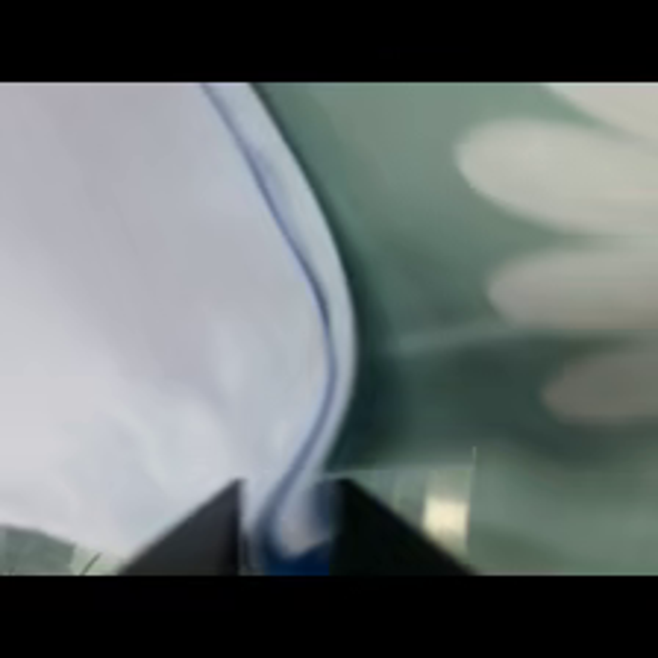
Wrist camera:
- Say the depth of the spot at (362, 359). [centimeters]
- The depth is 16.4 cm.
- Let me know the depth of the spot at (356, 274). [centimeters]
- That's 14.8 cm.
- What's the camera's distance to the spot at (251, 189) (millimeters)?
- Around 148 mm.
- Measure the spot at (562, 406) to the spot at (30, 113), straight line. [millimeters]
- That's roughly 139 mm.
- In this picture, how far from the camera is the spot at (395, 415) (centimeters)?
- About 17.2 cm from the camera.
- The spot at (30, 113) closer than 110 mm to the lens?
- no
